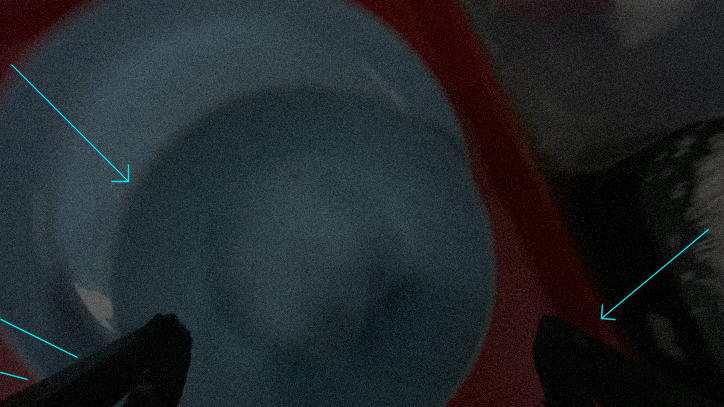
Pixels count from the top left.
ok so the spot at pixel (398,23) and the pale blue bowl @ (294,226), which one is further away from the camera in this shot The spot at pixel (398,23).
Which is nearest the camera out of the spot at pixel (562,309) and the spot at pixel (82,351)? The spot at pixel (82,351).
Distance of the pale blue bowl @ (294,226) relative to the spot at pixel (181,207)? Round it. 2 inches.
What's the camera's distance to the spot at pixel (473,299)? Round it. 5 inches.
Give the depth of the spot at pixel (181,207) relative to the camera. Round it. 6 inches.
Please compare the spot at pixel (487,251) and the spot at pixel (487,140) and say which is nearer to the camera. The spot at pixel (487,251).
